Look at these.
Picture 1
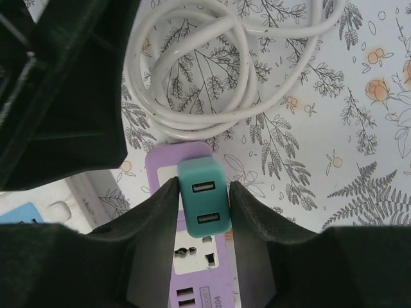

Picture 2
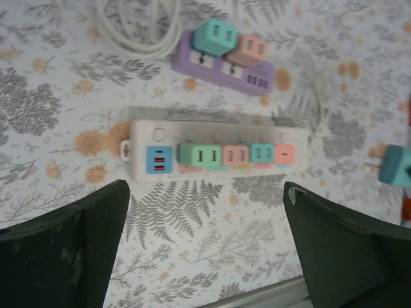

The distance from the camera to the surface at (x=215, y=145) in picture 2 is 0.302 m.
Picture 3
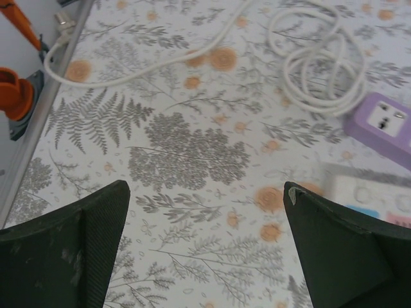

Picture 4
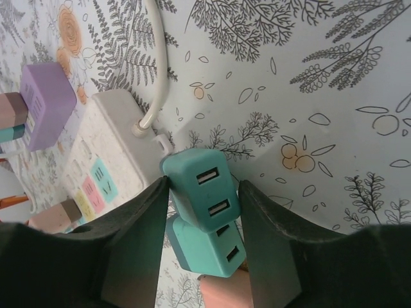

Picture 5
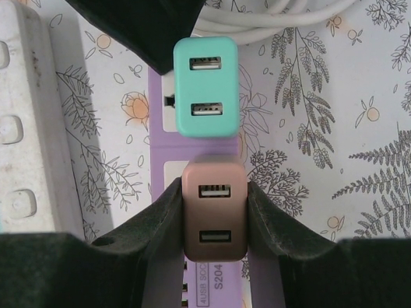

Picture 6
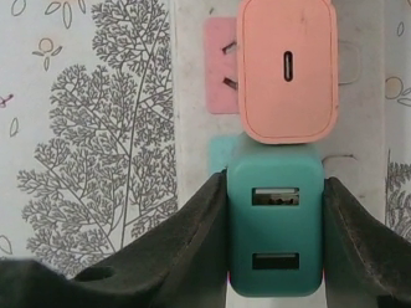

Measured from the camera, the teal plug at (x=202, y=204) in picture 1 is 0.140 m away.
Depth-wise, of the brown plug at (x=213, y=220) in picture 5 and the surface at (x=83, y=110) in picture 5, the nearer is the brown plug at (x=213, y=220) in picture 5.
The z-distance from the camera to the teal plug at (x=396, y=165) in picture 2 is 0.275 m.
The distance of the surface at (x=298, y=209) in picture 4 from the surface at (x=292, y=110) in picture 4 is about 0.052 m.
